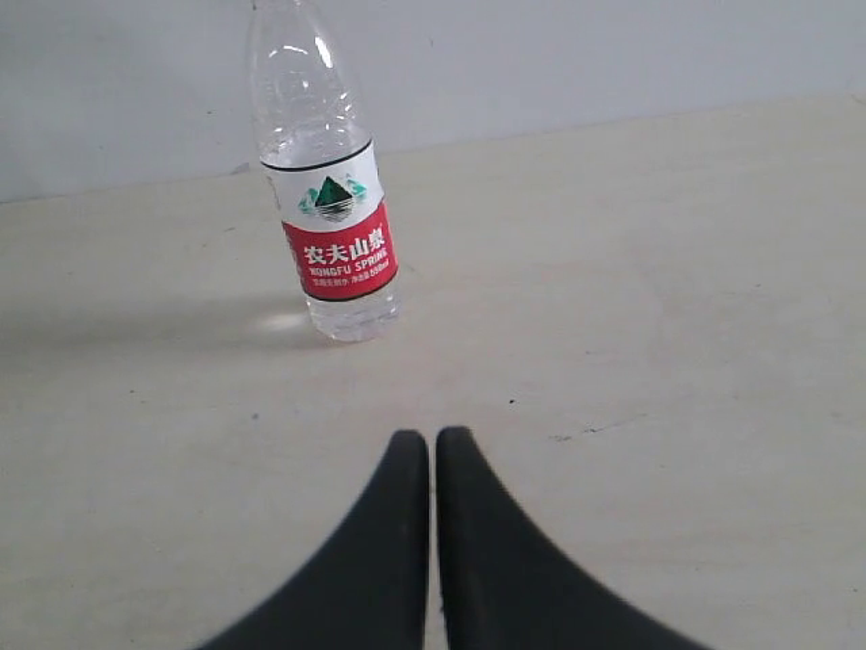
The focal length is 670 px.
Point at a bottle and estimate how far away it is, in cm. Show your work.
Location: (314, 138)
Edges: (268, 178), (374, 156)
Size in pixels = sqrt((374 - 268)^2 + (178 - 156)^2) = 108 px
Real size ≈ 6.1 cm
Depth = focal length * real size / size in pixels = 670 * 6.1 / 108 = 37.8 cm
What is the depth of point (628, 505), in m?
0.314
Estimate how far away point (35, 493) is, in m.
0.364
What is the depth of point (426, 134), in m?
0.692
